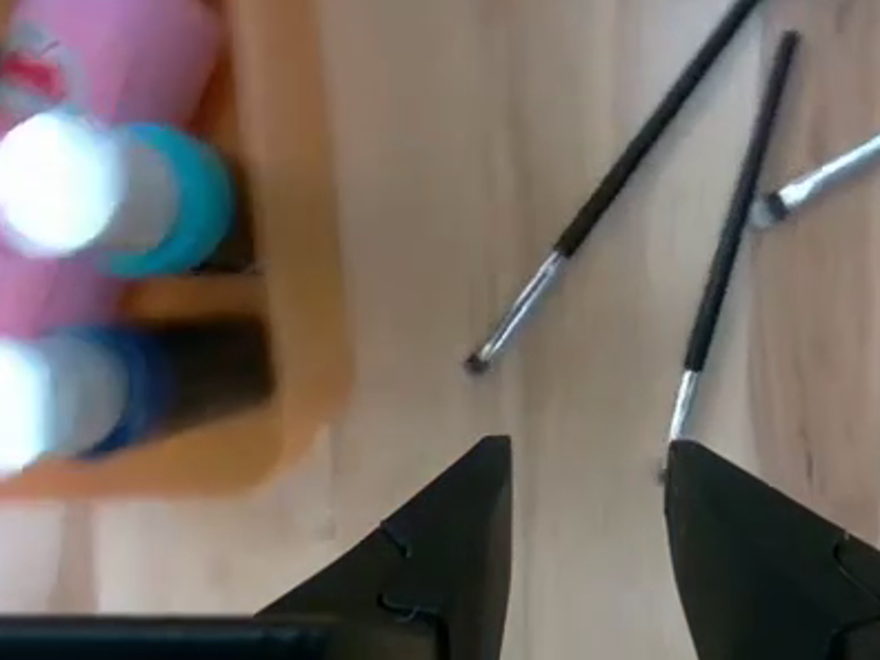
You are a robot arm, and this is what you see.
Robot, how far forward along the tool axis is the thin dark-handled paintbrush at (x=730, y=238) from your fingertips? In mm, please. No need to be exact. Answer in JSON. -> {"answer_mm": 121}
Tell me whether the thin metal-ferruled paintbrush at (x=625, y=165) sits left of the fingers. Answer in JSON. -> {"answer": false}
lateral delta fingertips to the thin dark-handled paintbrush at (x=730, y=238)
In mm, please. No need to be exact. Answer in JSON. Count left as positive. -> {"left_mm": -52}
Would the hand remain short of the thin metal-ferruled paintbrush at (x=625, y=165) following a 80 millimeters forward move along its axis? Answer in JSON. -> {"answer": true}
Operator here: in the gripper camera, should I jog up or down to aim at the thin metal-ferruled paintbrush at (x=625, y=165)? Answer in JSON. -> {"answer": "up"}
